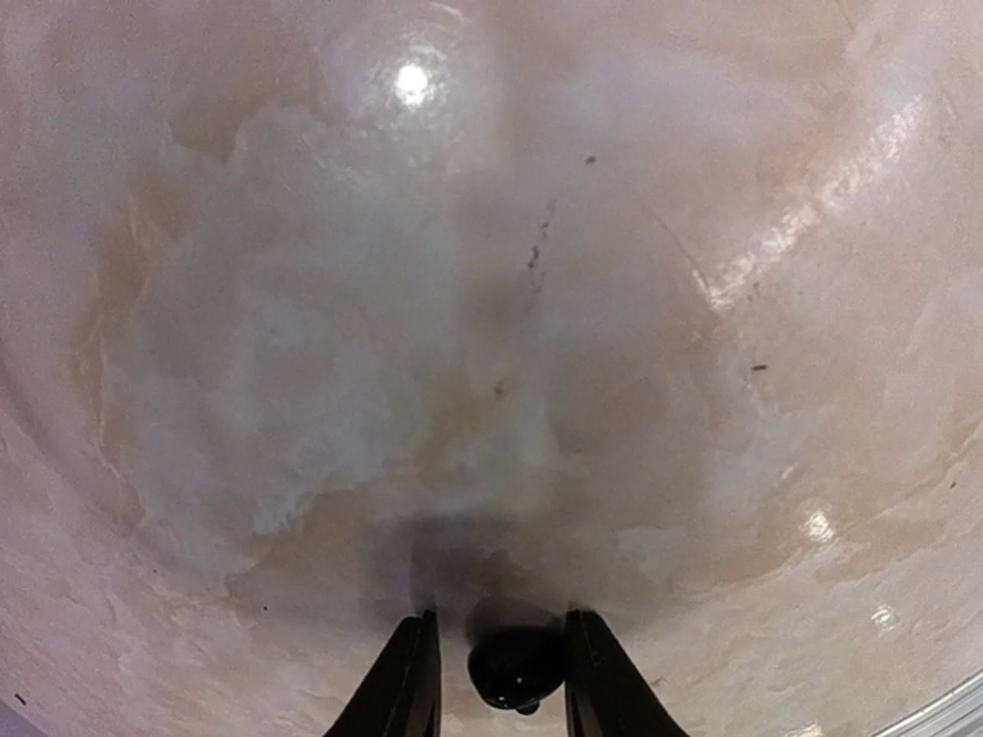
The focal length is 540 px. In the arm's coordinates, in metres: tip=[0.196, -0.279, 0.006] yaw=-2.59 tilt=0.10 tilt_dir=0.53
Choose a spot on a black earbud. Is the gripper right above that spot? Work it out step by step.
Black earbud: pixel (515, 670)
Spot straight below the gripper: (499, 637)
Gap right in the image ≈ 0.003 m
Gap up in the image ≈ -0.002 m
Image right, in the arm's axes = (cos(yaw), sin(yaw)) = (cos(-2.59), sin(-2.59)) = (-0.852, -0.524)
Image up, in the arm's axes = (-sin(yaw), cos(yaw)) = (0.524, -0.852)
Move = gap right × image right + gap up × image up = 0.003 × (-0.852, -0.524) + (-0.002) × (0.524, -0.852) = (-0.004, 0.000) m
Goal = tip + move = (0.196, -0.279) + (-0.004, 0.000) = (0.192, -0.279) m
Distance to move = √((-0.004)² + 0.000²) = 0.004 m
Lined up (within 0.02 m)? 0.004 < 0.02, so yes
